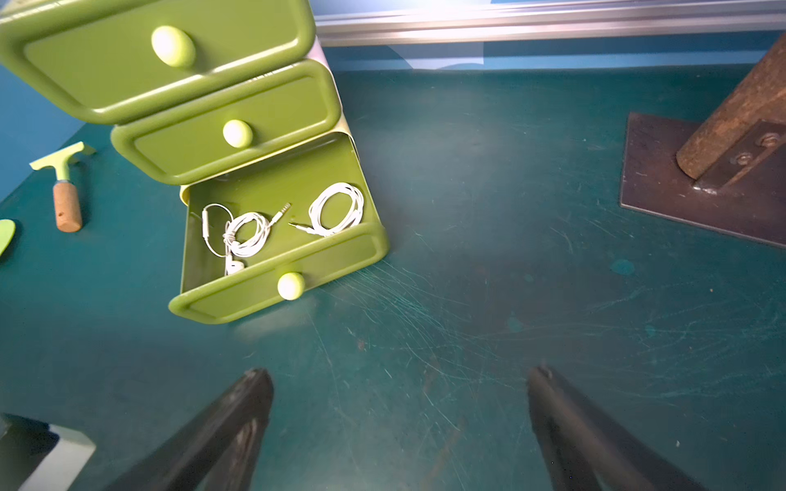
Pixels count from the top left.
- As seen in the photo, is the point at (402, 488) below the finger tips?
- Yes.
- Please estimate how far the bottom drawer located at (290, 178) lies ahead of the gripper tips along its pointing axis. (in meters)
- Close to 0.300 m.
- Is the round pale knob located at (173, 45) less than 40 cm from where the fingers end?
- Yes
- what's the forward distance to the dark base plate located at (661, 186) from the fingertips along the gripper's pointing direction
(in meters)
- Around 0.232 m forward.
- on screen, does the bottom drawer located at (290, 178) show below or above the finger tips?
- In the camera image, the bottom drawer located at (290, 178) is above the finger tips.
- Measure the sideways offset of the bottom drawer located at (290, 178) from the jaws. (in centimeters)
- 14.0 cm to the left, approximately.
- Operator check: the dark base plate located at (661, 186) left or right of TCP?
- Right for the dark base plate located at (661, 186).
